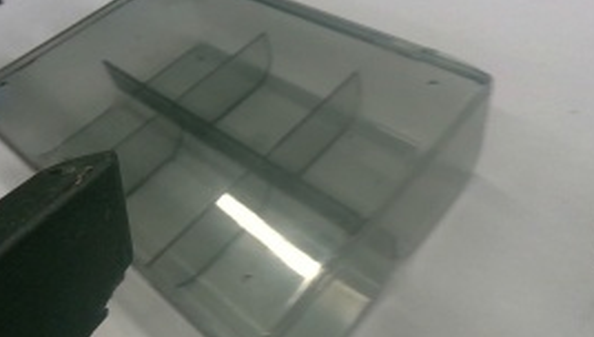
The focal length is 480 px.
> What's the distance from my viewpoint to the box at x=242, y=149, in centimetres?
I'd estimate 20.4 centimetres.
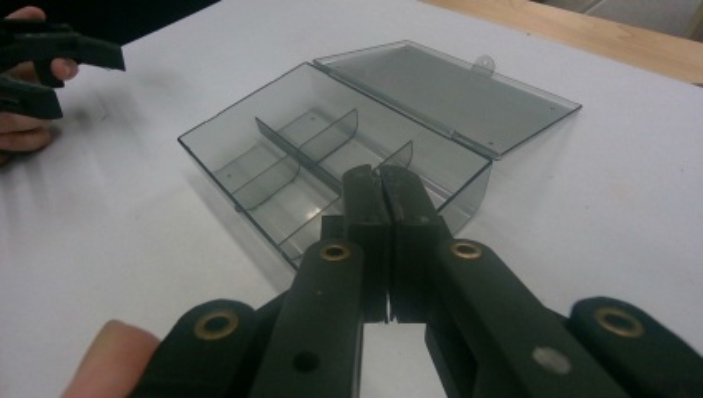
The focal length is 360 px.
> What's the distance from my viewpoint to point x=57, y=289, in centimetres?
I'd estimate 24.8 centimetres.
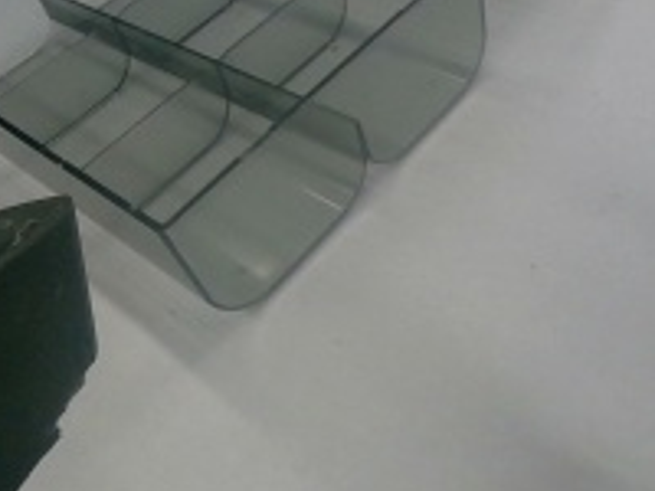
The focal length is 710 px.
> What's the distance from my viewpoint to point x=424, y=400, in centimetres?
I'd estimate 16.5 centimetres.
